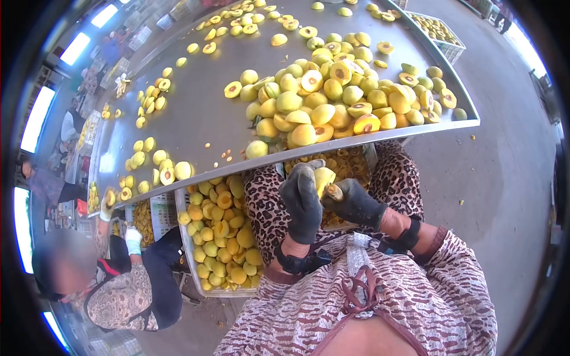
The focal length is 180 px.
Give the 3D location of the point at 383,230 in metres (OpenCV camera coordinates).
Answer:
(0.164, 0.083, 0.286)

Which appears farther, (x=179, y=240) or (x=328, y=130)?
(x=179, y=240)

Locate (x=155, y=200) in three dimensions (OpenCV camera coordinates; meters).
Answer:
(-0.697, 0.085, 0.744)

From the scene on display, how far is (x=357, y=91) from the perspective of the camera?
0.410 metres

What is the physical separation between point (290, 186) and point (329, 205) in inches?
3.99

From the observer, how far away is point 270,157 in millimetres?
435

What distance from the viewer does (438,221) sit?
0.698 m

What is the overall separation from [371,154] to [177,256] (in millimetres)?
881

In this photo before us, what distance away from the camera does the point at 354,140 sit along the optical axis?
1.323 feet

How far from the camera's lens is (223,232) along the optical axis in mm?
597

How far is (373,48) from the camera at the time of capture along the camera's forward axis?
456 mm

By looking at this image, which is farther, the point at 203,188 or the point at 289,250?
the point at 203,188

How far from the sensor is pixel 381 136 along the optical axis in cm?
39.2

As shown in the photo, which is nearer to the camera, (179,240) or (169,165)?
(169,165)

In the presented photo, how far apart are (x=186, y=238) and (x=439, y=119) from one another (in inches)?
39.52

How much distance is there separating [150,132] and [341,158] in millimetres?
859

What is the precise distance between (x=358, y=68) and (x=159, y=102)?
81.0 centimetres

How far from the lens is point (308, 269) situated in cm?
33.5

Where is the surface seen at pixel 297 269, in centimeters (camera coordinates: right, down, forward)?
(1.2, 15.8, 31.1)

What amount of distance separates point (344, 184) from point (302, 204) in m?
0.098

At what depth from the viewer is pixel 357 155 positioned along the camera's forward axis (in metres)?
0.640

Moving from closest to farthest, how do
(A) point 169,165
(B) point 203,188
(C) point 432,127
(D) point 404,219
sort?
(D) point 404,219 < (C) point 432,127 < (A) point 169,165 < (B) point 203,188

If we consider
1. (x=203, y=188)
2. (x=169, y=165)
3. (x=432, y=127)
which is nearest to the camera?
(x=432, y=127)
